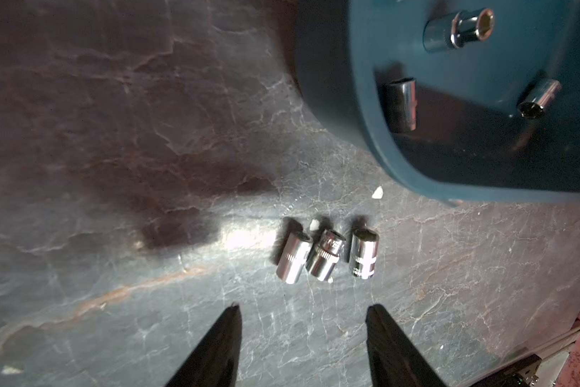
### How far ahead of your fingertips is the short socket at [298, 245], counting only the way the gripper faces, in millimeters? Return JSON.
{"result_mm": 38}

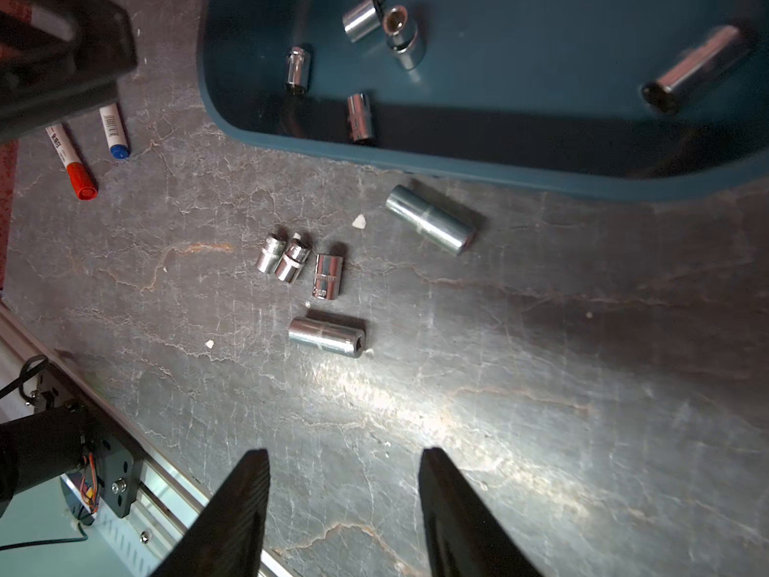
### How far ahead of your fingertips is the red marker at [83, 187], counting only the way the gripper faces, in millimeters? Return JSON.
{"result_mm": 275}

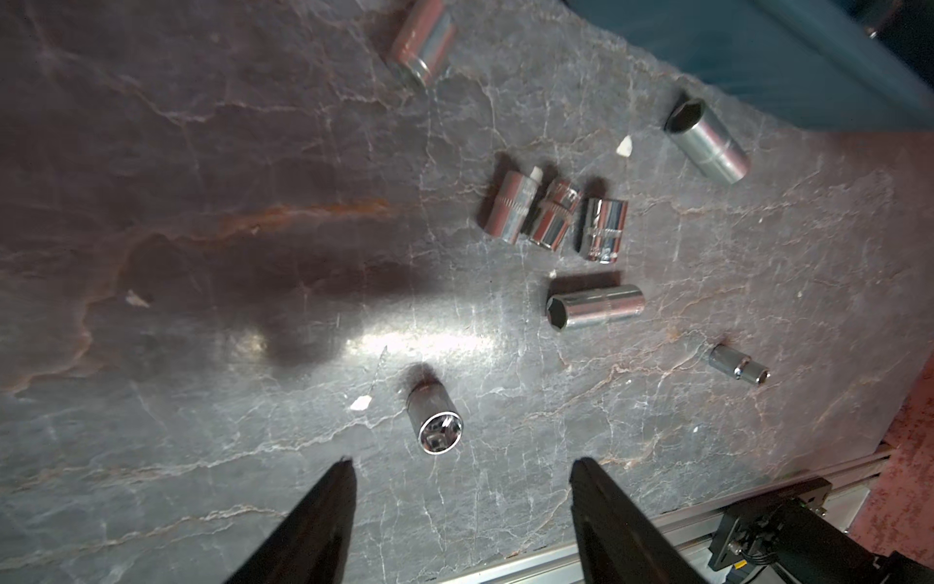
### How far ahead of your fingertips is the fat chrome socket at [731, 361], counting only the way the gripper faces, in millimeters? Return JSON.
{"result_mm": 112}

